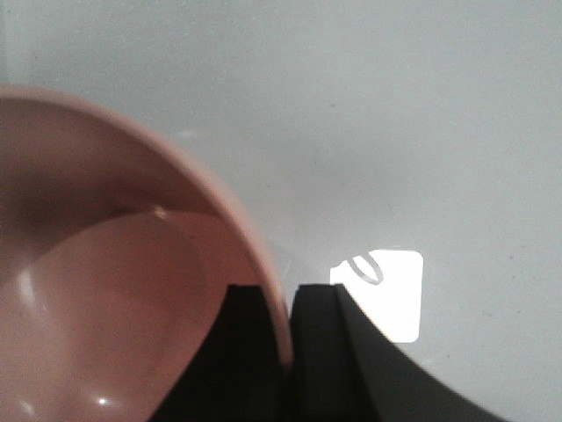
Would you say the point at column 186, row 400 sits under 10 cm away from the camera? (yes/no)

Yes.

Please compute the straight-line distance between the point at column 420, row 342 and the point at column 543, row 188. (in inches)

3.6 in.

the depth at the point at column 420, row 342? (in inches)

8.1 in.

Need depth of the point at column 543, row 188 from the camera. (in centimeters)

19.8 cm.

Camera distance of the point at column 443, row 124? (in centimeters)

19.7 cm.

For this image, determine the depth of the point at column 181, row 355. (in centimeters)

16.0 cm.

